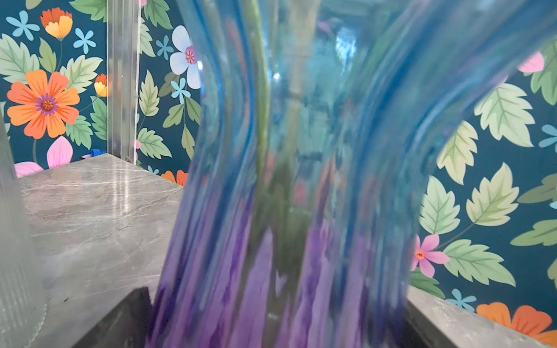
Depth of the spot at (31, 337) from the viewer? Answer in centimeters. 16.6
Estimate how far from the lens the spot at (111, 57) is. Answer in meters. 0.396
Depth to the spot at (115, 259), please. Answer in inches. 9.2
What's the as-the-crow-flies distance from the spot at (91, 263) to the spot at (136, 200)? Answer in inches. 4.1
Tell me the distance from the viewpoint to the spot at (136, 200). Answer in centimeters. 31.9
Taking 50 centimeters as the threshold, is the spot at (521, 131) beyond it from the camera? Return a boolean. false
